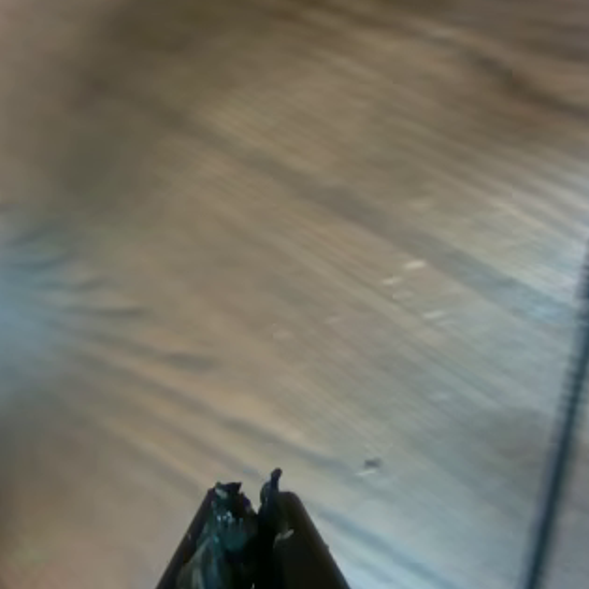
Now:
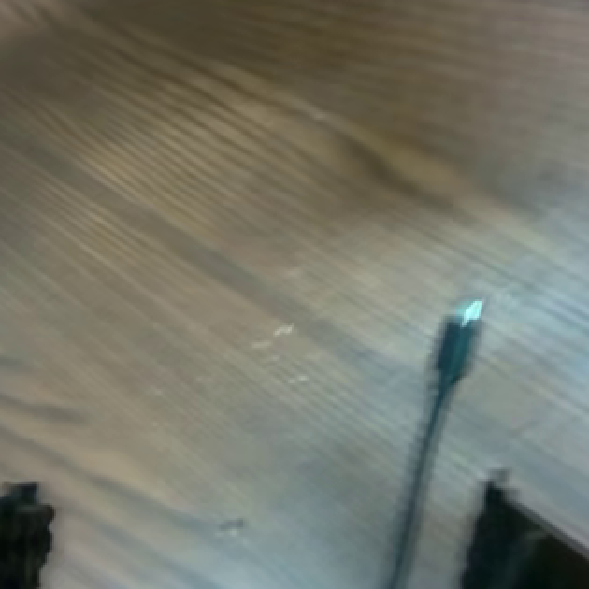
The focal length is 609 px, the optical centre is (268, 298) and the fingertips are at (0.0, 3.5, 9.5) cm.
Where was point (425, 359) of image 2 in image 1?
[573, 287]
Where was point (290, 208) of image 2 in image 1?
[415, 135]
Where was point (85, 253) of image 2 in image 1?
[204, 202]
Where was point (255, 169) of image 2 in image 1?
[374, 98]
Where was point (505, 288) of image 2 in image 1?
out of view
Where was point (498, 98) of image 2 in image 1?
out of view
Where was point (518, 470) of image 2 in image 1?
out of view
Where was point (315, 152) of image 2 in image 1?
[439, 72]
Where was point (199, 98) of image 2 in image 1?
[313, 31]
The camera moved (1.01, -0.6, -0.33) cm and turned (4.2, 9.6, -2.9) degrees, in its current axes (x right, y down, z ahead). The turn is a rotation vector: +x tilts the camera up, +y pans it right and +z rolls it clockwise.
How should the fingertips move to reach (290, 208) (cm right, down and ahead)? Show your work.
Match in image 1: (415, 135)
Lens distortion: small
Corrected for the turn = (415, 135) rotated by (-4.2, -9.6, 2.9) degrees = (315, 190)
Parallax in x = 315 - 290 = 25 px
Pixels from centre = 315 - 268 = 47 px
Depth = (focal length * move right - pixels from centre * move ahead) / parallax = (609 * 1.01 - 47 * (-0.33)) / 25 = (615.09 - (-15.51)) / 25 = 630.6 / 25 = 25.2 cm
Right of the camera = (x - centre x) * depth / focal length = (290 - 268) * 25.2 / 609 = 0.9 cm
Down from the camera = (y - centre y) * depth / focal length = (208 - 298) * 25.2 / 609 = -3.7 cm
Offset = (right, down, depth) - fingertips = (0.9, -3.7, 25.2) - (0.0, 3.5, 9.5) = (0.9, -7.2, 15.7) cm
Between the fingers? no
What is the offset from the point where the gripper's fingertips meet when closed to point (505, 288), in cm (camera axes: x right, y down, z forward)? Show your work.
Match in image 1: out of view, so can't triangulate
Estimated depth: about 21.1 cm
Right of the camera = (x - centre x) * depth / focal length = (505 - 268) * 21.1 / 609 = 8.2 cm
Down from the camera = (y - centre y) * depth / focal length = (288 - 298) * 21.1 / 609 = -0.3 cm
Offset = (right, down, depth) - fingertips = (8.2, -0.3, 21.1) - (0.0, 3.5, 9.5) = (8.2, -3.8, 11.6) cm
Between the fingers? no
